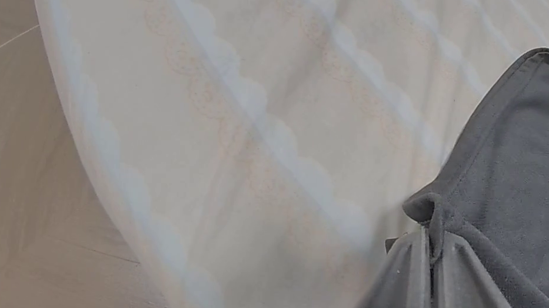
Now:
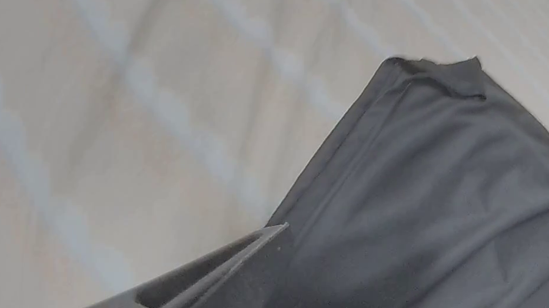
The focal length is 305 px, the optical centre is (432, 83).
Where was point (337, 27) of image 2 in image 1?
[480, 29]
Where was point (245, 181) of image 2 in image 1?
[424, 130]
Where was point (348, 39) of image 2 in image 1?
[488, 39]
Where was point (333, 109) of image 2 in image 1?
[482, 90]
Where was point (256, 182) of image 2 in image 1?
[432, 133]
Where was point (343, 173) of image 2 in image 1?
[492, 137]
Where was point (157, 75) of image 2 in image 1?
[357, 39]
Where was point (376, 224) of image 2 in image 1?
[514, 182]
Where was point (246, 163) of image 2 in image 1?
[425, 117]
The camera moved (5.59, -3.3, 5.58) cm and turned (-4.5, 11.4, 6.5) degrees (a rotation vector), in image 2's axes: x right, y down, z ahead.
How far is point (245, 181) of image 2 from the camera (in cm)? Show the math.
Same point in image 1: (424, 130)
Lens distortion: too large to triangulate
Depth by eye ≈ 14.0 cm
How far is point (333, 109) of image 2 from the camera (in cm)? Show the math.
Same point in image 1: (482, 90)
Lens distortion: small
Without the rotation = (482, 90) rotated by (4.5, -11.4, -6.5) degrees = (420, 64)
Disparity in x = 420 - 333 = 87 px
Pixels from centre = 420 - 432 = -12 px
Depth = (focal length * move right - pixels from centre * move ahead) / disparity = (305 * 5.59 - (-12) * 5.58) / 87 = (1704.95 - (-66.96)) / 87 = 1771.91 / 87 = 20.4 cm
